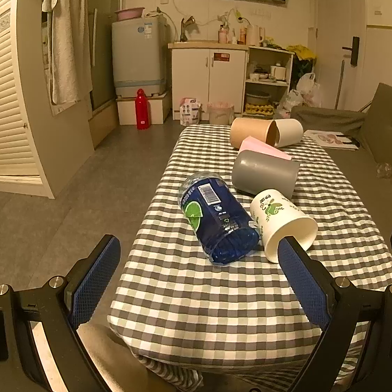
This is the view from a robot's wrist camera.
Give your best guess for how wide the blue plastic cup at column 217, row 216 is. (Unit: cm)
6.0
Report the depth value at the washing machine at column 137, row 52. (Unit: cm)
166.2
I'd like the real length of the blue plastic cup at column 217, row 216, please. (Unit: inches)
4.8
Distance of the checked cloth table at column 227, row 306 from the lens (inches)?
7.7
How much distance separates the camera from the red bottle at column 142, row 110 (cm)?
188.6
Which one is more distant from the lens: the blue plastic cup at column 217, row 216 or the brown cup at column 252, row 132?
brown cup
